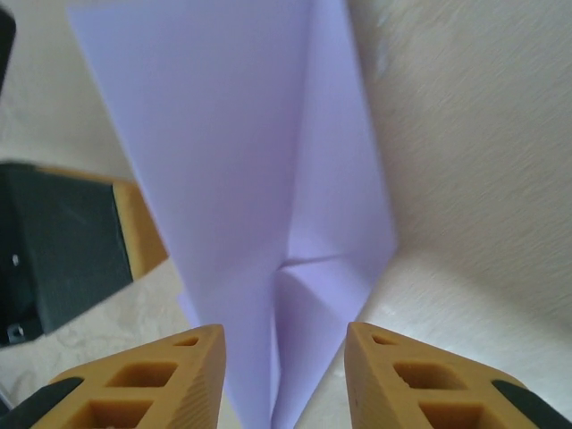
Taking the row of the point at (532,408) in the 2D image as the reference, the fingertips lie above it.
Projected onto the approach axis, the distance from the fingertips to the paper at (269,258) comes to 0.052 meters.
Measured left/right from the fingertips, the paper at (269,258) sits 0.007 meters to the left.
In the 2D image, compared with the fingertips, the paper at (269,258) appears higher.
